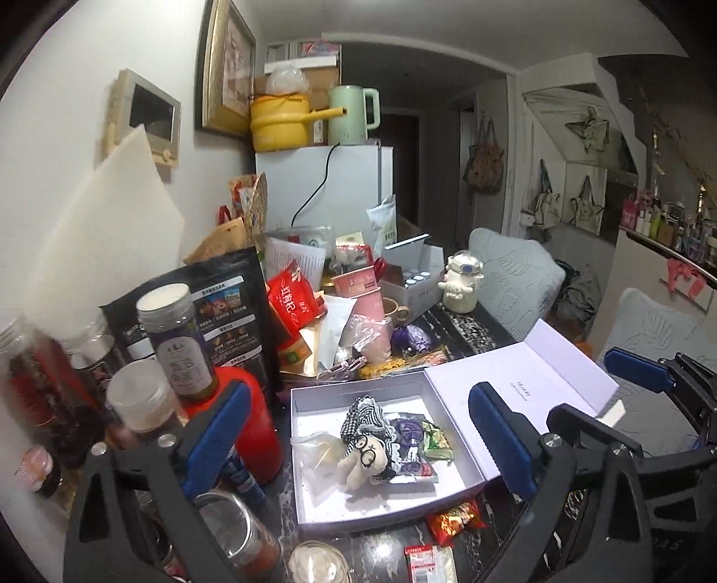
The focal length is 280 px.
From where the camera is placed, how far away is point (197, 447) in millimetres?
67

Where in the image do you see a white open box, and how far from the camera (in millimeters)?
(308,502), 286 millimeters

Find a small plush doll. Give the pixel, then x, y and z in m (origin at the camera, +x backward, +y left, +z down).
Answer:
(365, 454), at (-0.283, -0.010, 0.174)

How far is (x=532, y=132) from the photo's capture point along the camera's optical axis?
1.445 meters

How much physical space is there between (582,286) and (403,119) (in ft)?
10.223

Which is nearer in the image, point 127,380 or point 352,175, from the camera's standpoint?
point 127,380

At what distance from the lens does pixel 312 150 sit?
2.853 ft

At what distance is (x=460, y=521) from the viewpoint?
0.755ft

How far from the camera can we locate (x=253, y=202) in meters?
0.575

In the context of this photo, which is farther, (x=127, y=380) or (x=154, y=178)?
(x=154, y=178)

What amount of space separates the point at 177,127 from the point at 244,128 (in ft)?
1.563

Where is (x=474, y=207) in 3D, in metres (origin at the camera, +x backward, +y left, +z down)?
(-2.361, -1.125, -0.922)

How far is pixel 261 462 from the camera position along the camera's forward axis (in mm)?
289

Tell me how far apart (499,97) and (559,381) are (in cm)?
220.7

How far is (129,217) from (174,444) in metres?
0.415

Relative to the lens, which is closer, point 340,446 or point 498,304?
point 340,446

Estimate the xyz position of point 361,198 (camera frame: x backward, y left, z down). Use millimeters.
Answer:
(-980, -16, -392)

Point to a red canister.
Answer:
(250, 426)

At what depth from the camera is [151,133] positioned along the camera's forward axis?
0.310 meters

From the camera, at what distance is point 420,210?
12.277 feet
